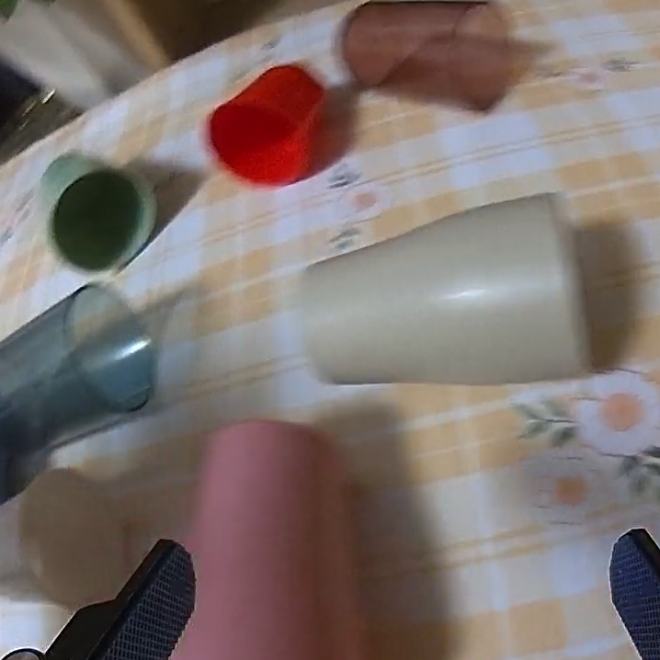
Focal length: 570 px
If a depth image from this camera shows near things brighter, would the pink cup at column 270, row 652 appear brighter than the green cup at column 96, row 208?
yes

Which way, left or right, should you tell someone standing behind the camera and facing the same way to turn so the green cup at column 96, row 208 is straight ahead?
left

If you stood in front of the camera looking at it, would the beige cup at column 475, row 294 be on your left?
yes

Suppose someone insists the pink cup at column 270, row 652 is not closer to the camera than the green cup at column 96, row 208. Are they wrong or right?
wrong

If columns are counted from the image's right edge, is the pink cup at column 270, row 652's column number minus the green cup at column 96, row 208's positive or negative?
negative

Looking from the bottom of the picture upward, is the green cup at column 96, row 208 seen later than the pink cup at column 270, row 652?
yes

